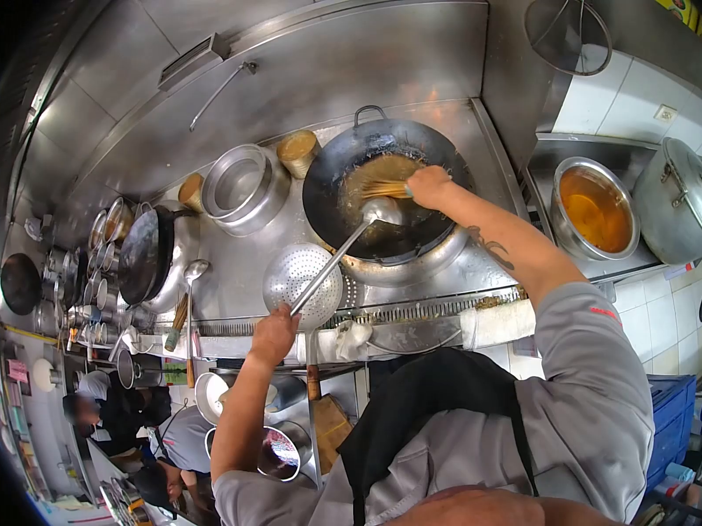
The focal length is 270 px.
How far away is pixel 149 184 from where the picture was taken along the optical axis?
3.837 feet

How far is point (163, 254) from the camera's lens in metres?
0.936

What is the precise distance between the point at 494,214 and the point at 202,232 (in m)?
1.165

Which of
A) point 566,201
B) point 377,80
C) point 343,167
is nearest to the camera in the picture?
point 566,201

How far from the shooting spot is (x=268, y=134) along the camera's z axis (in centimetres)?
102.5

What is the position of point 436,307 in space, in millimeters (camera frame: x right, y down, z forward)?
(256, 135, 771)

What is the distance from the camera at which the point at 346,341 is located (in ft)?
2.250

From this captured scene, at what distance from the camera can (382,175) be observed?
781 mm

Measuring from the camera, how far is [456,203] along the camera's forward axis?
0.430 metres

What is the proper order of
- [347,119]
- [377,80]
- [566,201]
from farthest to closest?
[347,119]
[377,80]
[566,201]

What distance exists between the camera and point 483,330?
63.9 centimetres

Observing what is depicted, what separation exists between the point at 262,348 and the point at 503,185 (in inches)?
35.63

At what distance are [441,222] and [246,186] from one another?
0.770 m

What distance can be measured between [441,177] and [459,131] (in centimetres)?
57.5

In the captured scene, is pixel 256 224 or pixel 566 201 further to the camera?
pixel 256 224

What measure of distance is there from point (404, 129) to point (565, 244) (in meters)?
0.577

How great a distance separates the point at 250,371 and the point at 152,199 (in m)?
1.443

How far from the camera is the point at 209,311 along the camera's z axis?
98.6cm

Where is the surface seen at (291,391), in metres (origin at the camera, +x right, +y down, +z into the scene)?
(-0.166, 0.345, 0.656)

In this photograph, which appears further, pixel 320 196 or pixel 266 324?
pixel 320 196

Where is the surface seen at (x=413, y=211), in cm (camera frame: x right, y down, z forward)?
(16.7, -13.8, 70.1)

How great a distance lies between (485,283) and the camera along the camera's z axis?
758 millimetres
